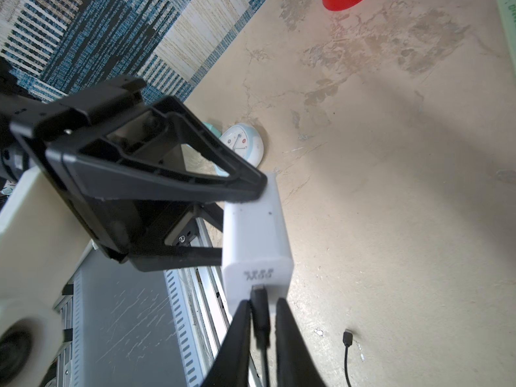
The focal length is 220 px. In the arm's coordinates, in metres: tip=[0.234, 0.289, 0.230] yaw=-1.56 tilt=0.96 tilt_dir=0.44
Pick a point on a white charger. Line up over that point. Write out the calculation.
White charger: at (256, 239)
Where the gripper would land: (265, 315)
Error right in the image: about 0.002 m
Error up in the image: about 0.028 m
Image right, in the arm's axes = (cos(yaw), sin(yaw)) = (cos(-1.56), sin(-1.56)) = (0.011, -1.000)
Image up, in the arm's axes = (-sin(yaw), cos(yaw)) = (1.000, 0.011)
Move = error right * image right + error up * image up = 0.002 * (0.011, -1.000) + 0.028 * (1.000, 0.011) = (0.028, -0.002) m
Goal = tip + move = (0.234, 0.289) + (0.028, -0.002) = (0.262, 0.287) m
Length of the move = sqrt(0.028^2 + (-0.002)^2) = 0.028 m
Lined up before moving (within 0.02 m)? 0.028 >= 0.02, so no
